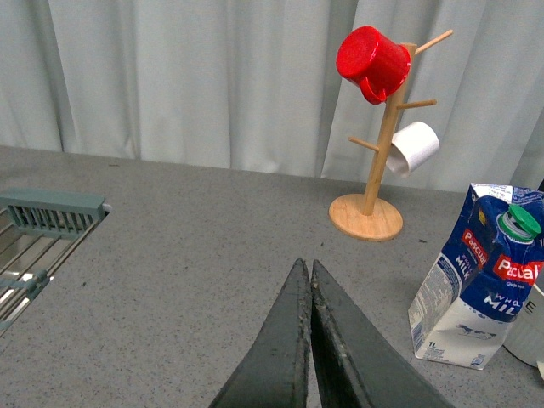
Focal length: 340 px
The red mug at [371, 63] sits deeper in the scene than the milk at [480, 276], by 10 cm.
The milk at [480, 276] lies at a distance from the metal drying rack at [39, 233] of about 69 cm.
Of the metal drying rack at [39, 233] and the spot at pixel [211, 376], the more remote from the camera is the metal drying rack at [39, 233].
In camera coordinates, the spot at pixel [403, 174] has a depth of 56 cm.
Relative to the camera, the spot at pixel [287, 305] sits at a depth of 8 cm.
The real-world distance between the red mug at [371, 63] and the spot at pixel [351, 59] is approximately 3 cm.
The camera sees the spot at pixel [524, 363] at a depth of 40 cm.
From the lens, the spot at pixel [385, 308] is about 45 cm away.
